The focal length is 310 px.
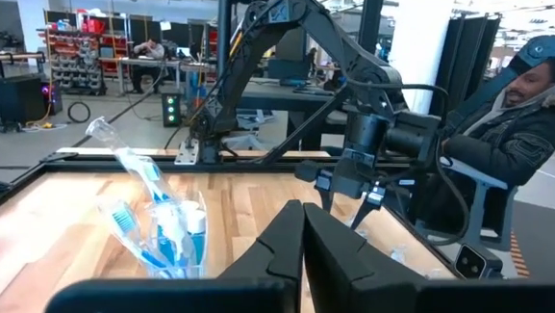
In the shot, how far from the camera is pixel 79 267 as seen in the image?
408mm

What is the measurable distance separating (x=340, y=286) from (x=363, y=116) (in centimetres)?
41.9

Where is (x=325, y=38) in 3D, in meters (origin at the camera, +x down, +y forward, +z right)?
(-0.188, 0.497, 0.076)

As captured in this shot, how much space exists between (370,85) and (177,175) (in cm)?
47.1

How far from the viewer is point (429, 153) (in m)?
0.436

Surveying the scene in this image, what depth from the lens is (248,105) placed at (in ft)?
3.523

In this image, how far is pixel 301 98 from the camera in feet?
3.658

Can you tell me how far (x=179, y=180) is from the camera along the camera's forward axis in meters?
0.686

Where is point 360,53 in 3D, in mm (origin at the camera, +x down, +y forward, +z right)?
(-152, 463, 123)

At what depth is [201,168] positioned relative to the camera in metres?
0.736

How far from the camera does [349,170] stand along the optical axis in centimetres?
47.9

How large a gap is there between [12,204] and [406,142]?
0.660 metres

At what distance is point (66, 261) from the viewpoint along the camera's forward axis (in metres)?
0.416

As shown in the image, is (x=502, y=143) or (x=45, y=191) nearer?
(x=45, y=191)

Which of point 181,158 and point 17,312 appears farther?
point 181,158

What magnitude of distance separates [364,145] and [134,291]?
455 mm

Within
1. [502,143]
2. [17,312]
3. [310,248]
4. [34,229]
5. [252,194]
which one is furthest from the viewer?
[502,143]
